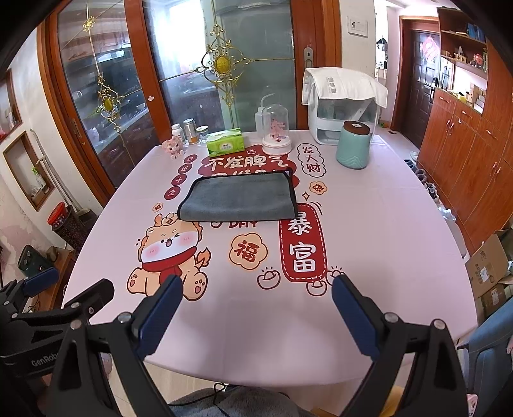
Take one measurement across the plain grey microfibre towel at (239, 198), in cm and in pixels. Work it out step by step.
Physical size ≈ 29.8 cm
Edges: (181, 203), (294, 194)
Size in pixels = √((294 - 181)² + (203 - 194)²) = 113 px
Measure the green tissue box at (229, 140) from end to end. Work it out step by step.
Physical size ≈ 13.4 cm
Edges: (206, 146), (243, 138)
Size in pixels = √((243 - 206)² + (146 - 138)²) = 38 px
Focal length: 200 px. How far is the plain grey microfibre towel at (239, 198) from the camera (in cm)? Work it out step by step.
Depth = focal length · physical size / size in pixels = 200 · 29.8 / 113 = 52.7 cm
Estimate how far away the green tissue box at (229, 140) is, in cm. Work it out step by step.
Depth = focal length · physical size / size in pixels = 200 · 13.4 / 38 = 70.5 cm
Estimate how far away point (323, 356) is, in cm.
25.6
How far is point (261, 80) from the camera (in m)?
0.676
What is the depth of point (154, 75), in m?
0.604
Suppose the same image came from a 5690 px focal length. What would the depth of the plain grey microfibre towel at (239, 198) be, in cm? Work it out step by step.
Depth = focal length · physical size / size in pixels = 5690 · 29.8 / 113 = 1500.5 cm
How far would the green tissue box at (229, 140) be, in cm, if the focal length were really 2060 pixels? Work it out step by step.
Depth = focal length · physical size / size in pixels = 2060 · 13.4 / 38 = 726.4 cm
